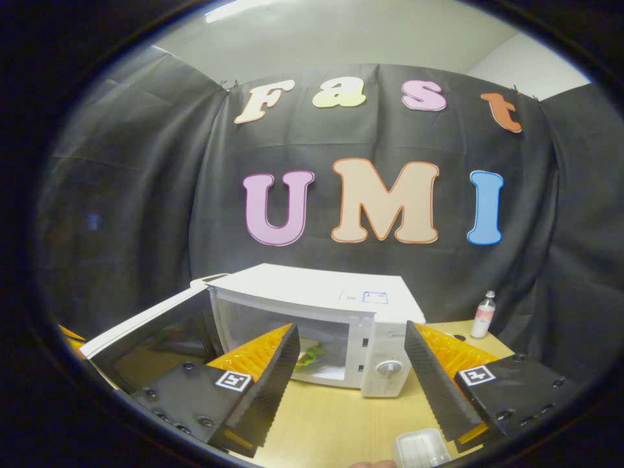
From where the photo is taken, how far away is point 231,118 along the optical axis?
83.8 cm

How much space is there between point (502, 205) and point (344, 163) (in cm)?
64.2

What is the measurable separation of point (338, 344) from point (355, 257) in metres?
0.338

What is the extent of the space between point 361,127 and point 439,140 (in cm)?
30.8

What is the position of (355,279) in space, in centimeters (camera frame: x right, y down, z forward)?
(10.9, 13.3, 50.9)

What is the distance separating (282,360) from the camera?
100 millimetres

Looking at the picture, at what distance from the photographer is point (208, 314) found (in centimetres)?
35.9

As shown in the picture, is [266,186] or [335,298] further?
[266,186]

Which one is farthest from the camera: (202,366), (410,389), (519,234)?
(519,234)

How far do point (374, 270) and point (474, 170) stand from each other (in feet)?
1.898

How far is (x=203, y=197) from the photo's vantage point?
2.794ft

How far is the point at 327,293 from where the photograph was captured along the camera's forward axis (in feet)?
1.309

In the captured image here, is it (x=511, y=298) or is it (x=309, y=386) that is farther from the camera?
(x=511, y=298)

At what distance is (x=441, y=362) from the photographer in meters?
0.070

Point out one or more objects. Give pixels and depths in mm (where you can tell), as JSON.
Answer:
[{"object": "food", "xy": [314, 355], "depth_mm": 411}, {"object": "small bottle", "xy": [484, 314], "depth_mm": 442}, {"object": "white microwave", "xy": [322, 306], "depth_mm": 327}, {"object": "dish", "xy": [420, 448]}]

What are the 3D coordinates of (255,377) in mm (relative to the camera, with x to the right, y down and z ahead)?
(-32, 76, 74)

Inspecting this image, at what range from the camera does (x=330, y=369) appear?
376 millimetres

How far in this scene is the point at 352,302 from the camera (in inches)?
13.69
